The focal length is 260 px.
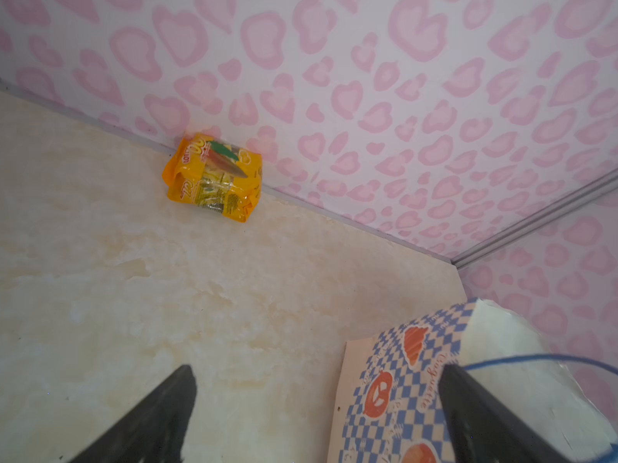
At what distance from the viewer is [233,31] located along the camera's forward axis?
0.383m

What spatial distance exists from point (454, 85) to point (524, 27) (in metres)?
0.107

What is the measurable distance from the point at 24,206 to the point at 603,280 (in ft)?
3.547

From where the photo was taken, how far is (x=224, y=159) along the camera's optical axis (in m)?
0.484

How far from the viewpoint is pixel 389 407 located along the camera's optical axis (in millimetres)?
275

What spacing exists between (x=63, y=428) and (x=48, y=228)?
0.227 m

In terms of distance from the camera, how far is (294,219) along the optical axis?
0.576m

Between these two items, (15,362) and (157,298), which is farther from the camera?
(157,298)

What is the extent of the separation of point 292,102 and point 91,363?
45.0 centimetres

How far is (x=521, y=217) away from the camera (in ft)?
2.341

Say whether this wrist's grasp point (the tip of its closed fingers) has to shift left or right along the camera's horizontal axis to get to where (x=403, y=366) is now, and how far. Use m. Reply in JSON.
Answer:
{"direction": "right", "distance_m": 0.106}

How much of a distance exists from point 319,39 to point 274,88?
10.2cm

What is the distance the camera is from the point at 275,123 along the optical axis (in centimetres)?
49.3

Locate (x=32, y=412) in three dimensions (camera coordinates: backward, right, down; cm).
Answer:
(-26.8, -27.8, 17.1)

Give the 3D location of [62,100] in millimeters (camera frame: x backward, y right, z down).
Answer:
(-452, -419, -209)

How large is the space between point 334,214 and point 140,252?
42.3 centimetres

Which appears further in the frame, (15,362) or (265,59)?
(265,59)

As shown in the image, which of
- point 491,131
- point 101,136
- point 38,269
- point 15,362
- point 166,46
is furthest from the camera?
point 491,131

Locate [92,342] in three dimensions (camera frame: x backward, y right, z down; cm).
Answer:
(-31.5, -25.7, 12.4)

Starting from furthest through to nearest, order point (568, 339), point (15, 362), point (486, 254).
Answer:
point (486, 254)
point (568, 339)
point (15, 362)

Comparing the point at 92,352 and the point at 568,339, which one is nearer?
the point at 92,352

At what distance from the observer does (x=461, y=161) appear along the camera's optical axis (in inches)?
22.28

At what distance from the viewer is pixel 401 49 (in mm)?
404

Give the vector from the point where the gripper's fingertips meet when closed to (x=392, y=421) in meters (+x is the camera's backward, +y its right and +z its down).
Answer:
(-0.166, 0.083, 0.129)

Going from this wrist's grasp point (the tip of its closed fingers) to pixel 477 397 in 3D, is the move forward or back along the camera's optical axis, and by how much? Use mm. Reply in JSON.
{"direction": "back", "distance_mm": 22}

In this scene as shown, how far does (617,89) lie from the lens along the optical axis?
44.7cm

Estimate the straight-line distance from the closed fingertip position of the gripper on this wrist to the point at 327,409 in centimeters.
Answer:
38.4
